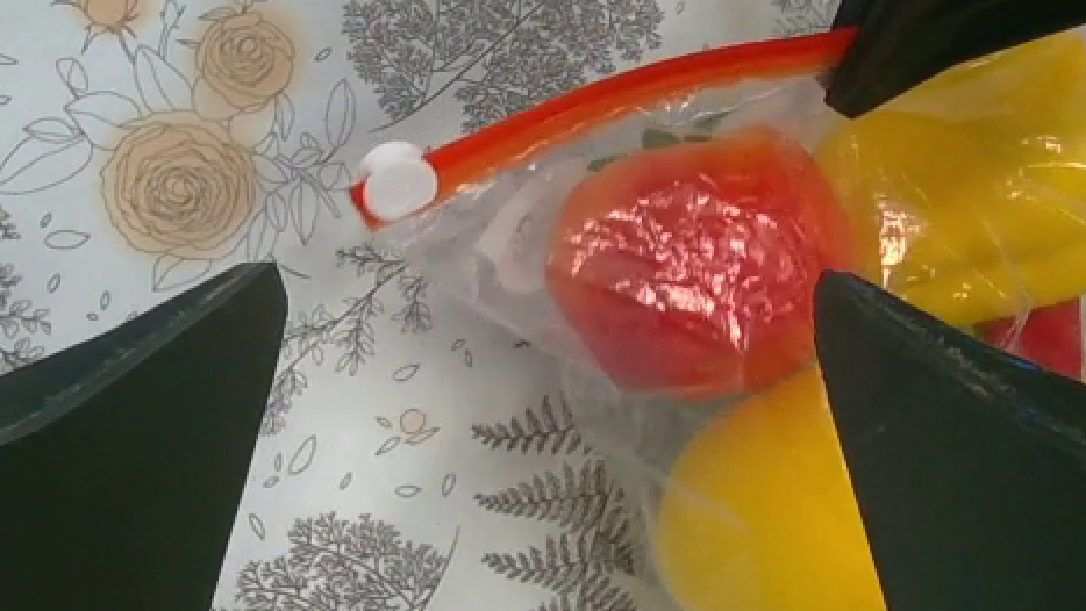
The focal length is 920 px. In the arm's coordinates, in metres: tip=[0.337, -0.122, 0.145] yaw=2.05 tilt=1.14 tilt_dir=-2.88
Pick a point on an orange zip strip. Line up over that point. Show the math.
Orange zip strip: pixel (475, 159)
Going straight down, the gripper lands at: (355, 326)
Offset right in the picture ≈ 0.004 m
Offset up in the picture ≈ 0.032 m
Picture right, in the arm's axes = (cos(yaw), sin(yaw)) = (cos(2.05), sin(2.05)) = (-0.461, 0.887)
Picture up, in the arm's axes = (-sin(yaw), cos(yaw)) = (-0.887, -0.461)
Move = offset right × picture right + offset up × picture up = 0.004 × (-0.461, 0.887) + 0.032 × (-0.887, -0.461) = (-0.030, -0.011) m
Target = tip + move = (0.337, -0.122) + (-0.030, -0.011) = (0.307, -0.133) m
Length of the move = √((-0.030)² + (-0.011)²) = 0.032 m
Lined up already (within 0.02 m)? 0.032 ≥ 0.02, so no
